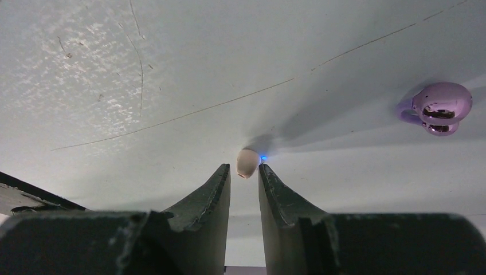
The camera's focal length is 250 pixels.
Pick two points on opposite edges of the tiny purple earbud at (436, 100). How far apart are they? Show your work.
Real size: about 2.3 cm
Edge pixels: (424, 128), (445, 82)
Size in pixels = sqrt((445 - 424)^2 + (128 - 82)^2) = 51 px
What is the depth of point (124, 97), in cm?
13.0
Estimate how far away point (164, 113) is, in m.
0.14
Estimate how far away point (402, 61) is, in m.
0.10
